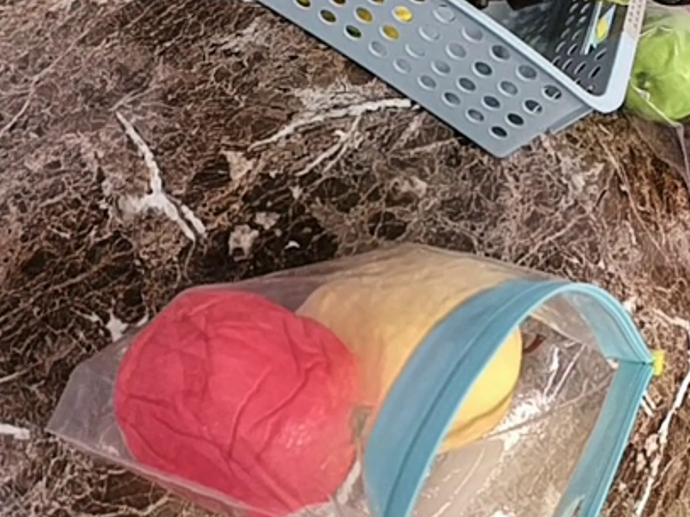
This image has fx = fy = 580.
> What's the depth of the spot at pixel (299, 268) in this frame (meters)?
0.257 m
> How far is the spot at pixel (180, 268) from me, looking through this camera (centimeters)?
24.0 cm
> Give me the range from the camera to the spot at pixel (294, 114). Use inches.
10.9 in
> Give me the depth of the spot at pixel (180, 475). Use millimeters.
143 mm
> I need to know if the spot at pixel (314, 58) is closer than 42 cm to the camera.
yes
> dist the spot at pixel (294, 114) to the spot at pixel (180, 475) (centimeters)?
18.5 cm
